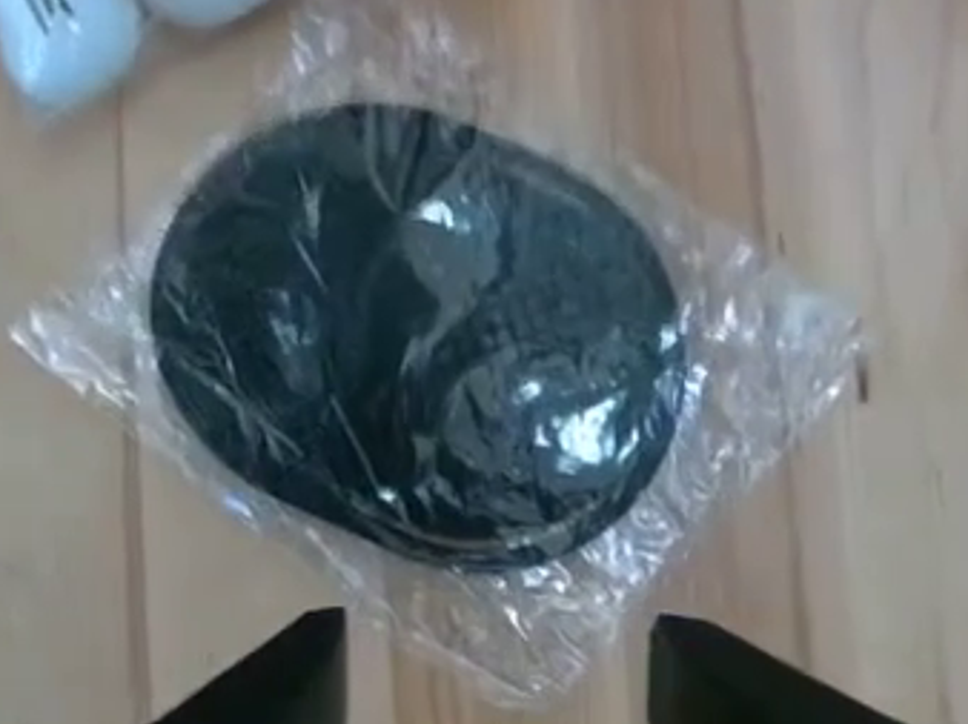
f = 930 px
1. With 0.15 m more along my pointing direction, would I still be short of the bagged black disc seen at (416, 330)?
no
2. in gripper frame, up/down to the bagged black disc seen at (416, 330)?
up 0.024 m
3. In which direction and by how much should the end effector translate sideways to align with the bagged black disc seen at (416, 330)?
left 0.009 m
